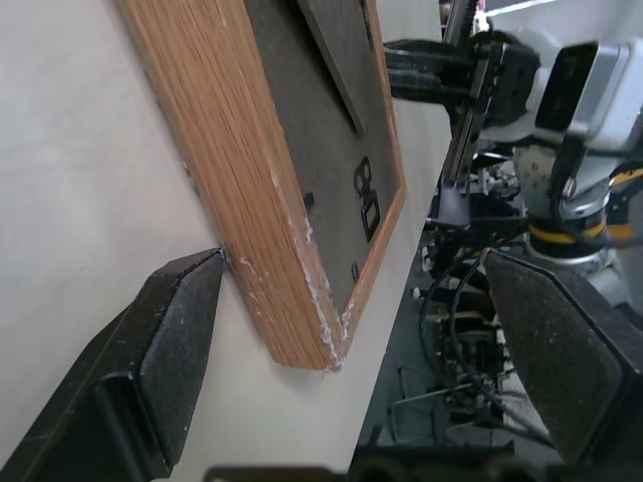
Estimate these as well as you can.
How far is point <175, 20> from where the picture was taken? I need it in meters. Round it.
0.08 m
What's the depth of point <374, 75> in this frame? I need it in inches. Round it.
7 in
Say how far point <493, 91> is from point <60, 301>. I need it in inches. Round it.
8 in
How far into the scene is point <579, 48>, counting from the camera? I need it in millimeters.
178 mm
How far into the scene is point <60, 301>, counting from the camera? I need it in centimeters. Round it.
8 cm
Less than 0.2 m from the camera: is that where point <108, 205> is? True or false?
true
